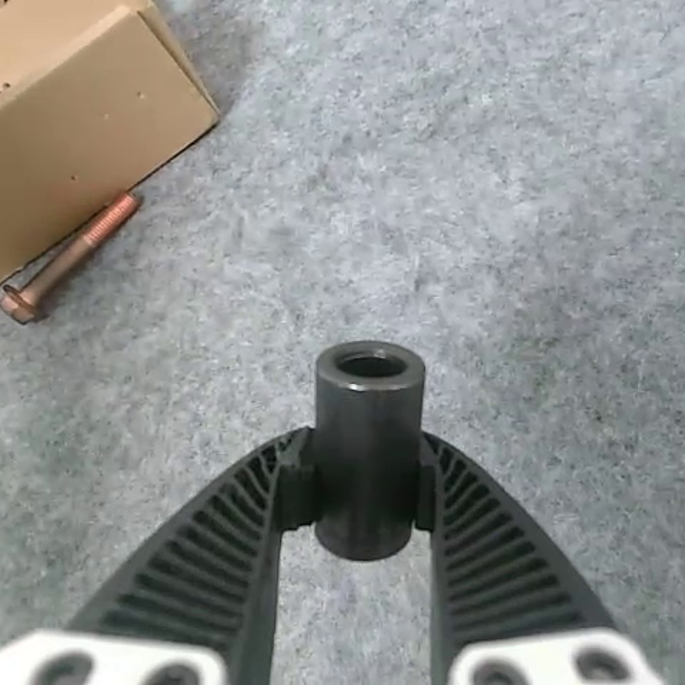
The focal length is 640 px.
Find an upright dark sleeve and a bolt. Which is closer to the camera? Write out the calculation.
Upright dark sleeve: pixel (367, 444), depth ≈ 11.5 cm
Bolt: pixel (67, 257), depth ≈ 28.7 cm
Compare the depths: 11.5 < 28.7
Closer: upright dark sleeve
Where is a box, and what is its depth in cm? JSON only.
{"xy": [32, 73], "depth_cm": 24.4}
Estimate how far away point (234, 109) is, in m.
0.306
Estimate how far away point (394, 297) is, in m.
0.250
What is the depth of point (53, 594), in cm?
24.3
